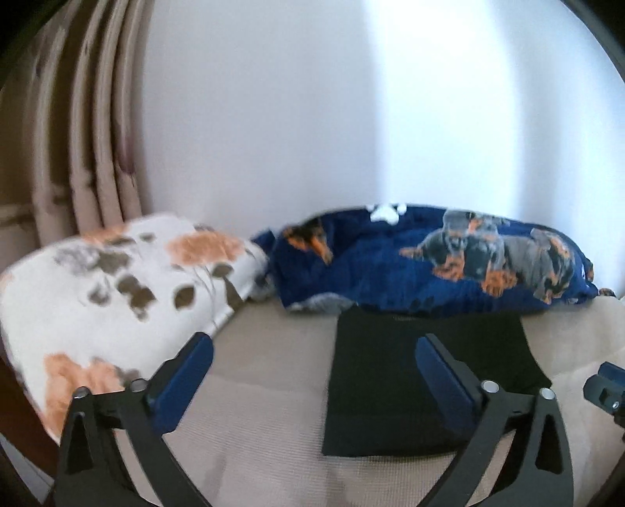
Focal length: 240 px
- What distance separates the navy dog-print blanket at (390, 269) from the beige woven bed at (270, 393)?
- 27.1 cm
- What distance separates the spot at (473, 166) from the spot at (274, 369)?
- 56.4 cm
- What distance separates the spot at (248, 366) from the spot at (461, 306)?
- 36.9 cm
- What distance separates the spot at (460, 280) from the spot at (286, 192)?
- 41.9 cm
- For the beige woven bed at (270, 393) and the spot at (399, 239), which is farther from the camera?
- The spot at (399, 239)
- Need depth of the navy dog-print blanket at (390, 269) from the camera.
- 39.0 cm
- For the spot at (473, 166) and the spot at (460, 280), which is farther from the camera?
- The spot at (473, 166)
